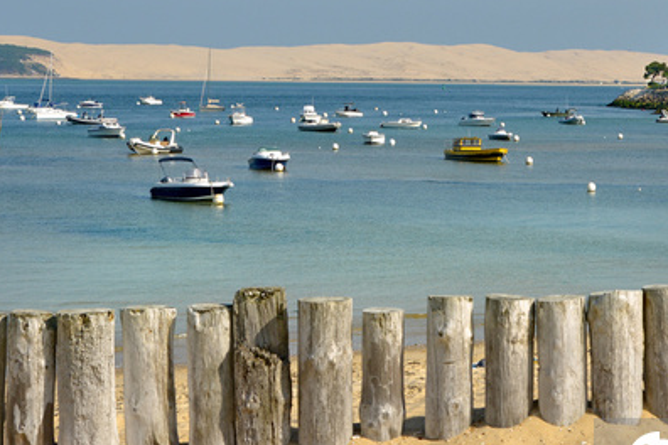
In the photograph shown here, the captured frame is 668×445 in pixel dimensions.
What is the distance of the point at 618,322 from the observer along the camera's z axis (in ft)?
26.4

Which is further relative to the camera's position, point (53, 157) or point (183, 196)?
point (53, 157)

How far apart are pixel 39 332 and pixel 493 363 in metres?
3.15

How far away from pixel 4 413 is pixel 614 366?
4261 millimetres

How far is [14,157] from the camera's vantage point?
79.2m

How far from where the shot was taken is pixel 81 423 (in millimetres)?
7877

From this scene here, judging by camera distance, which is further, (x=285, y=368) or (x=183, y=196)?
(x=183, y=196)

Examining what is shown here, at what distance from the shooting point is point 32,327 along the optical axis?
7.82 m

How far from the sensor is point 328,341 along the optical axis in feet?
26.3

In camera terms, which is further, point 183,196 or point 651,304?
point 183,196

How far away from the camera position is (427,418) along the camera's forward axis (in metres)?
8.27

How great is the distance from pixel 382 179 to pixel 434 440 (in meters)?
56.1

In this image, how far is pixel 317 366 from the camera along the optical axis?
8.00 m

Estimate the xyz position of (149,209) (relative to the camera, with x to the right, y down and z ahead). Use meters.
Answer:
(-7.45, -0.51, 46.64)

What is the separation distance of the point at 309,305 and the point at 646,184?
55.3m

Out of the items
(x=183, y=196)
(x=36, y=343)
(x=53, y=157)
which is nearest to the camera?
(x=36, y=343)

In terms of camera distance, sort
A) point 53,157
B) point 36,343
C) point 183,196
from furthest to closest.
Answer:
point 53,157, point 183,196, point 36,343

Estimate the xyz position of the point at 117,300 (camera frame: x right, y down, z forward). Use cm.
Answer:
(-465, 168, 2482)

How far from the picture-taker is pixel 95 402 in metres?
7.84

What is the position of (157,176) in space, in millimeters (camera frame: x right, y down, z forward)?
(-9779, -2571, 64124)

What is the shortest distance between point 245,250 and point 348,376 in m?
26.8

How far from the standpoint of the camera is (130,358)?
7.95 meters

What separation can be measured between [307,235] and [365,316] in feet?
98.9
